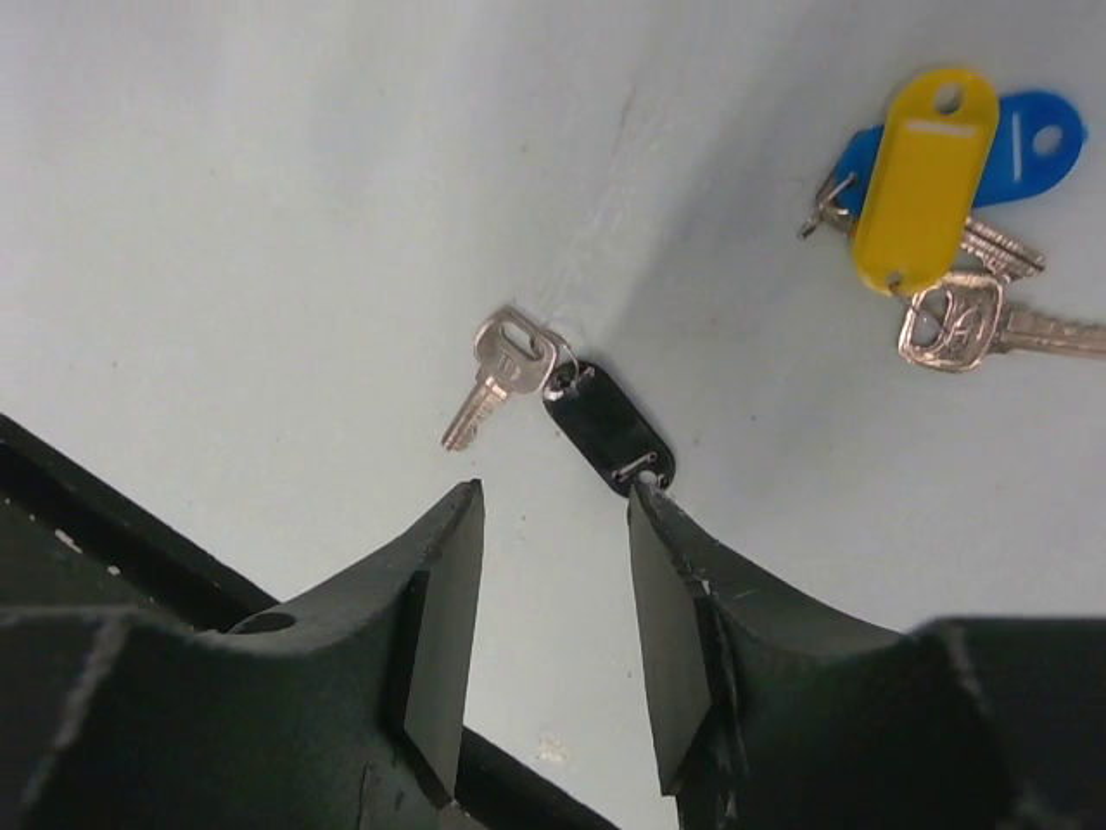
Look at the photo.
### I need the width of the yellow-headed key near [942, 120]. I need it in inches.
0.8

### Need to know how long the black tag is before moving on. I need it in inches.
1.5

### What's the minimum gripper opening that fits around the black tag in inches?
0.8

